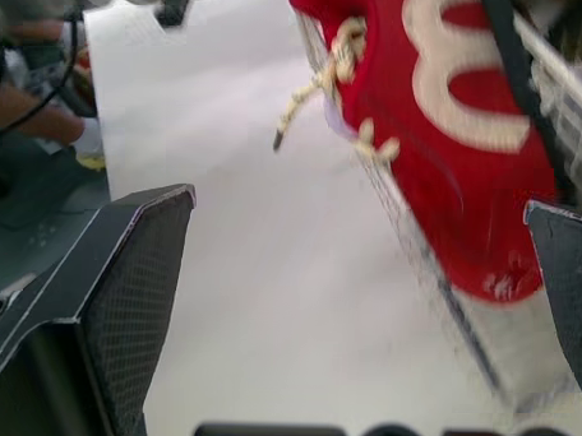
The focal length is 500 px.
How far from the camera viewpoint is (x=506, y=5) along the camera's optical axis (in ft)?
0.51

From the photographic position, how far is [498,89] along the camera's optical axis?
0.511 feet

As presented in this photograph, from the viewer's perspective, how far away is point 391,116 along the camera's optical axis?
159 millimetres

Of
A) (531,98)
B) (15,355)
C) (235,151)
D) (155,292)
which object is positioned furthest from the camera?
(235,151)

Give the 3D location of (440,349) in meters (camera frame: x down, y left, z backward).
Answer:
(0.067, -0.076, -0.255)

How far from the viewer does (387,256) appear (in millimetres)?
289

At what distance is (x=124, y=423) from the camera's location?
73mm

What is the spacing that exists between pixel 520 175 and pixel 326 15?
0.287 ft

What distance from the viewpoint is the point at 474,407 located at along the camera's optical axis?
237 millimetres

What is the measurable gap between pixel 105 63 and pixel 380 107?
1.278 feet

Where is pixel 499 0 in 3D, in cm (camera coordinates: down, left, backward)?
(-7.2, -6.9, -15.6)

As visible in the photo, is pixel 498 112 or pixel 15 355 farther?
pixel 498 112

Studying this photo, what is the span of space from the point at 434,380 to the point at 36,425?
219mm

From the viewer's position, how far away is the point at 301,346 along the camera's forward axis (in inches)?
11.05

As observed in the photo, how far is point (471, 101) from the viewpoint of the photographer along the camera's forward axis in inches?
6.11

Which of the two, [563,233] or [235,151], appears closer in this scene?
[563,233]

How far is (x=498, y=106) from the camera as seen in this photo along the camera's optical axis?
15.5 cm

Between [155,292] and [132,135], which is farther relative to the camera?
[132,135]

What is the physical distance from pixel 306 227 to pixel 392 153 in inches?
6.32

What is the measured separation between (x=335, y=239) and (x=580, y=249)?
22.6cm

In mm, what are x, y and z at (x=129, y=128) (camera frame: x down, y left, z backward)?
(-75, 133, -417)

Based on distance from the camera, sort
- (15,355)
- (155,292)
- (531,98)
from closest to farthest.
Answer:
(15,355), (155,292), (531,98)

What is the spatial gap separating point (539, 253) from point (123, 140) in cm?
37.2
